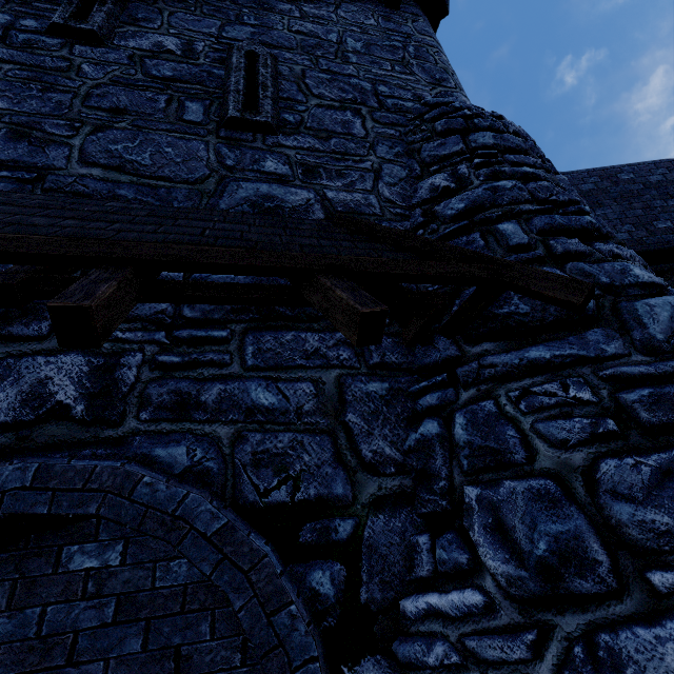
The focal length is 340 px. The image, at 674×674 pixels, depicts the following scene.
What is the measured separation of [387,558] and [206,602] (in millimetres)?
1586

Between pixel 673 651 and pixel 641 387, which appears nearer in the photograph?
pixel 673 651

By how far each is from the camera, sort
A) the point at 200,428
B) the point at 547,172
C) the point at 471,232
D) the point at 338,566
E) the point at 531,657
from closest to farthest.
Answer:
the point at 531,657 → the point at 338,566 → the point at 200,428 → the point at 471,232 → the point at 547,172

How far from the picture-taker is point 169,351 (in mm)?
2561

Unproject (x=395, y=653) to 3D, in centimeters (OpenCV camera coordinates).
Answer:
(34, 182, 193)

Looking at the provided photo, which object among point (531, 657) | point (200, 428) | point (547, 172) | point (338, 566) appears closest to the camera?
point (531, 657)

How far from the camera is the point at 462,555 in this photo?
6.73ft

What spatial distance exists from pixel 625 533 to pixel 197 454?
2.45 metres

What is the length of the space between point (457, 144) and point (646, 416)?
375 cm

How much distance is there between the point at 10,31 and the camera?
405 cm

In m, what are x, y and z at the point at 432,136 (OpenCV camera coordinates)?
(1.29, -2.72, 4.57)

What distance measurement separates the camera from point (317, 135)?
4305 mm

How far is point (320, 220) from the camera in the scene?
11.2ft

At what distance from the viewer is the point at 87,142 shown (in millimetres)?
3430

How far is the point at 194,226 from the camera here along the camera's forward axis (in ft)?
8.35

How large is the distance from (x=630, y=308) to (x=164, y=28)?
665cm

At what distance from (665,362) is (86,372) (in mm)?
3984

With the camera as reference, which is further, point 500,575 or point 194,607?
point 194,607

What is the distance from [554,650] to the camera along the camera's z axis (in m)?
1.63

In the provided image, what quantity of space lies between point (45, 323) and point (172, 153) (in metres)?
2.22

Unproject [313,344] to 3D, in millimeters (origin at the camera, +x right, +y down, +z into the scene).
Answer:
(-200, 67, 2840)

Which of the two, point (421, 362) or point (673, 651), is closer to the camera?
point (673, 651)

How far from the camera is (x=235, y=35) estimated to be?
5.12 metres
